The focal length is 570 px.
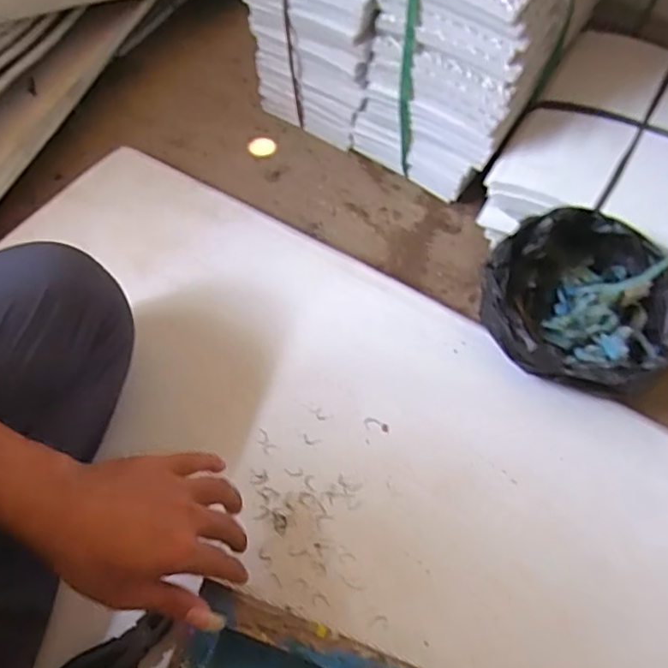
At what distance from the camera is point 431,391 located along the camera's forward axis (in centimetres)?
54.0

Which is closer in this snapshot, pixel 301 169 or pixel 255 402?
pixel 255 402

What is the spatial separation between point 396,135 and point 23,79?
472mm

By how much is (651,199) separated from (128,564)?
557 mm

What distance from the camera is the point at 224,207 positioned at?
65.5cm

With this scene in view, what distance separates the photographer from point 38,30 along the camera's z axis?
2.246ft

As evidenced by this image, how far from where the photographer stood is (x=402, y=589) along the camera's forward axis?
468 millimetres

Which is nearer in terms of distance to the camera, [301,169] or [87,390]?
[87,390]

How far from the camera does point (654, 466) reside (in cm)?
50.7

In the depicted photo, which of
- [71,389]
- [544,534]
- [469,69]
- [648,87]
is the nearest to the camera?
[71,389]

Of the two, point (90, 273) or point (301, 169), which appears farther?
point (301, 169)

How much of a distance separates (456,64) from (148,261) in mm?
371

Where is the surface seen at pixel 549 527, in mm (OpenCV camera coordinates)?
(183, 165, 489)

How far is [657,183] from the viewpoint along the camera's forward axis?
1.857 ft

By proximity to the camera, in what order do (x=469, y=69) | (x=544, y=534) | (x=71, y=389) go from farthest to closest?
(x=469, y=69) → (x=544, y=534) → (x=71, y=389)

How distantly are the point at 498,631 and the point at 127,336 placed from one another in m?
0.391

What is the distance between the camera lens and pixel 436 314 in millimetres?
576

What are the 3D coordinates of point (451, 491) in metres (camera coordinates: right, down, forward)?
(0.103, 0.139, 0.503)

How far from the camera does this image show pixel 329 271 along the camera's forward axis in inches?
23.47

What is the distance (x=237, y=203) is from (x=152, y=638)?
1.488 feet

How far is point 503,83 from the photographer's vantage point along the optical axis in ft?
1.769

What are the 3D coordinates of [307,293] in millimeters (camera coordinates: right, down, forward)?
(-27, -42, 580)

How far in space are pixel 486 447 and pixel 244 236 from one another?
0.334 meters
